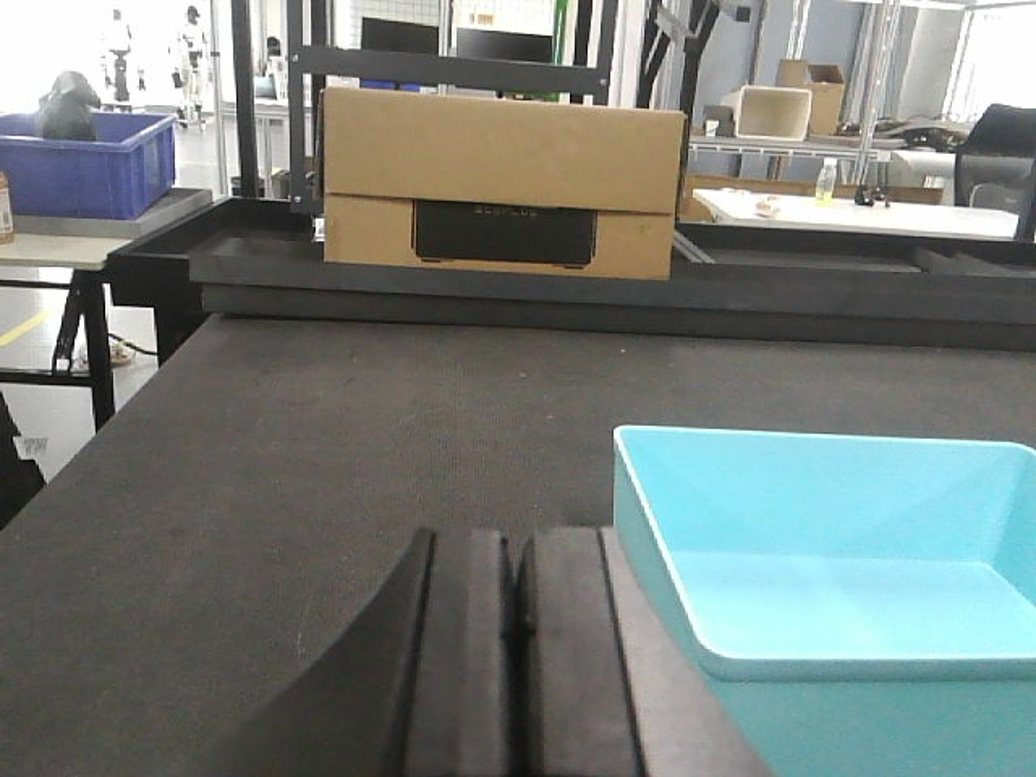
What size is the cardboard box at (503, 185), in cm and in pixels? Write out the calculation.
Physical size ≈ 45.5 cm
Endpoints: (325, 173), (675, 198)
Size in pixels = √((675 − 325)² + (198 − 173)²) = 351 px
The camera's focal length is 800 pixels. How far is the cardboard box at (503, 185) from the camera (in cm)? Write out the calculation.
Distance = focal length × physical size / size in pixels = 800 × 45.5 / 351 = 103.7 cm
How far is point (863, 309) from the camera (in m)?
1.091
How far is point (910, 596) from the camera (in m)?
0.565
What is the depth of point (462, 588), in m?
0.092
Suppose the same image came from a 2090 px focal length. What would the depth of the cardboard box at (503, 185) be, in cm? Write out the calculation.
Distance = focal length × physical size / size in pixels = 2090 × 45.5 / 351 = 270.9 cm
